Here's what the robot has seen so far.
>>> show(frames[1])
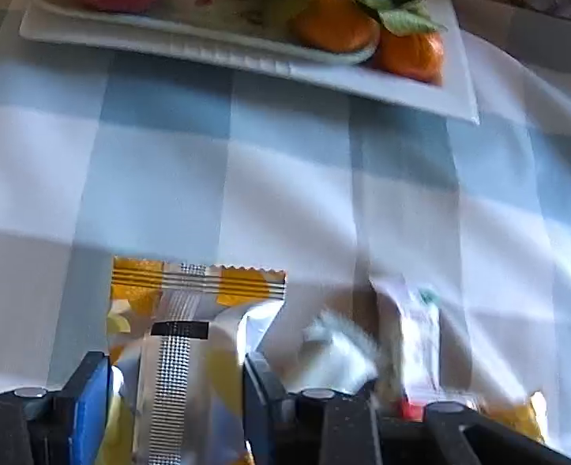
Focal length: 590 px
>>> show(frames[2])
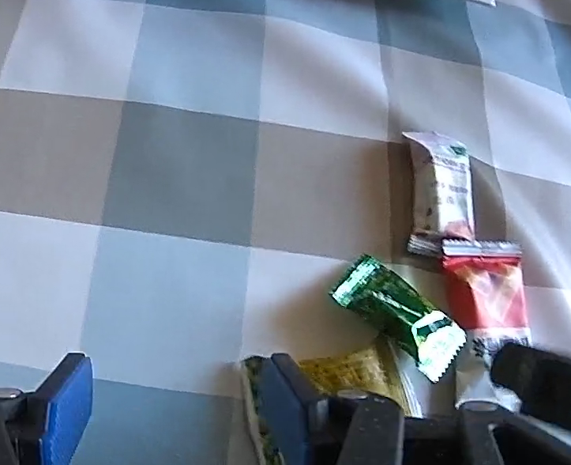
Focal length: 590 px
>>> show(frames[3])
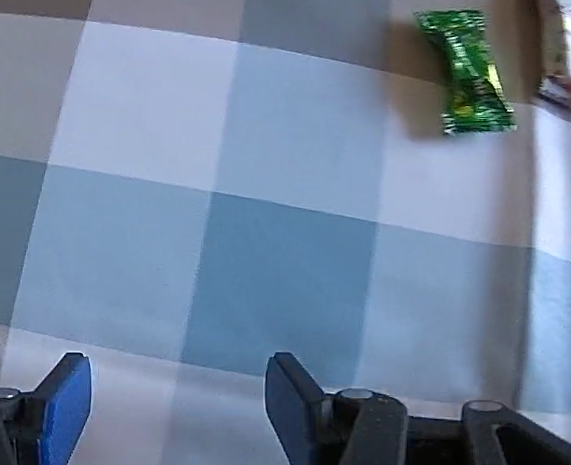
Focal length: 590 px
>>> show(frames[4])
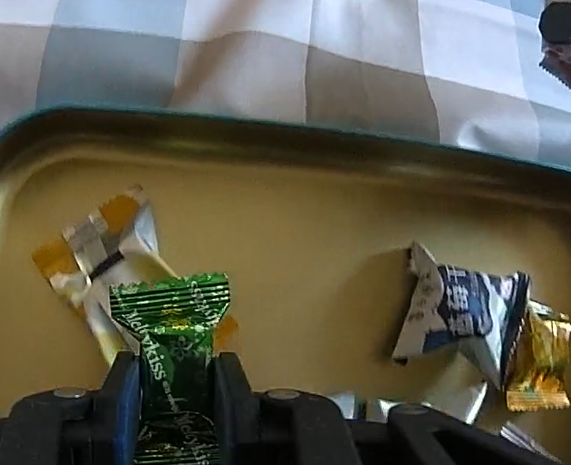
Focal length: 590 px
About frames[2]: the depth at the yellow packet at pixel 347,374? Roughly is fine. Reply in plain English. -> The yellow packet at pixel 347,374 lies at roughly 0.22 meters from the camera.
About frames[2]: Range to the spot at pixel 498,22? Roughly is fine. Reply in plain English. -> The spot at pixel 498,22 appears at a camera distance of 0.34 meters.
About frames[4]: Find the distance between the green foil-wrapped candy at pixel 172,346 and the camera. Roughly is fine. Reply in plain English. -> The camera is separated from the green foil-wrapped candy at pixel 172,346 by 0.14 meters.
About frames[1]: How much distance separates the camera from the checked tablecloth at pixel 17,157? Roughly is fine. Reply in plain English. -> The range from the camera to the checked tablecloth at pixel 17,157 is 0.25 meters.
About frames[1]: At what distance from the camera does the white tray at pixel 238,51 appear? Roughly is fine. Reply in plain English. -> The camera sees the white tray at pixel 238,51 at a depth of 0.28 meters.
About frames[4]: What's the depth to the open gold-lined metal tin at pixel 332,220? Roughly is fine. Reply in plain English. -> Relative to the camera, the open gold-lined metal tin at pixel 332,220 sits at a depth of 0.25 meters.
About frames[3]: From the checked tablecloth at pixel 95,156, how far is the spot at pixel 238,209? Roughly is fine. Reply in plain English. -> In the real scene, the checked tablecloth at pixel 95,156 and the spot at pixel 238,209 are separated by 0.06 meters, point to point.
